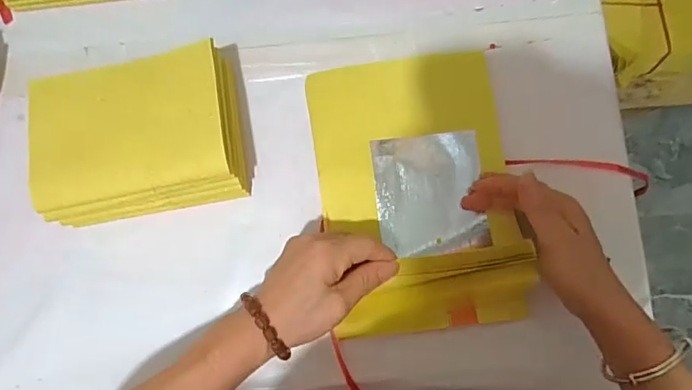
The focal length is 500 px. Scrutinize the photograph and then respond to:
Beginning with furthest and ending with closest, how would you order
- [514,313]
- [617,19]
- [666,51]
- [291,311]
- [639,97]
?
[639,97] > [666,51] > [617,19] > [514,313] > [291,311]

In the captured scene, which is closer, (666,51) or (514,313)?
(514,313)

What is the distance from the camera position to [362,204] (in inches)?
16.60

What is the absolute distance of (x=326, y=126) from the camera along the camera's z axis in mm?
431

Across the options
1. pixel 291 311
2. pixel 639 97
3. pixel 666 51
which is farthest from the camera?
pixel 639 97

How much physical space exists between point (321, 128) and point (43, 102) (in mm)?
225

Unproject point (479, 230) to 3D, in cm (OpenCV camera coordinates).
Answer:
(11.0, 2.9, 41.4)

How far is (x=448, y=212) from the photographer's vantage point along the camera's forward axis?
1.371 ft

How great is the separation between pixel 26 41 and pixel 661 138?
4.635ft

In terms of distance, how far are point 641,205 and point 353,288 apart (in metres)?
1.250

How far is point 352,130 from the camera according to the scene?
1.415 ft

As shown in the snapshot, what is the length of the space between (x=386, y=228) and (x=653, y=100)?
1123 millimetres

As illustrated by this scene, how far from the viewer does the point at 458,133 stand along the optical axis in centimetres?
42.7

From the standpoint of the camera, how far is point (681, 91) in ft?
3.925

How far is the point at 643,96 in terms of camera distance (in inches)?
48.87

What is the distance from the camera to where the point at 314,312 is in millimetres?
332

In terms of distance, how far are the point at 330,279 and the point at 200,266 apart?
0.712 feet

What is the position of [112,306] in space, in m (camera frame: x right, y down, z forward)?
(-0.227, 0.108, 0.488)

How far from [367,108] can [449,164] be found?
85 mm

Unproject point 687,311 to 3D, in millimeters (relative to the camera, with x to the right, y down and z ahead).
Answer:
(874, 299, 1286)

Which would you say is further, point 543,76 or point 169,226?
point 169,226

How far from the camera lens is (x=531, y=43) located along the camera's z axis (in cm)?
44.9

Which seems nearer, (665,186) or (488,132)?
(488,132)
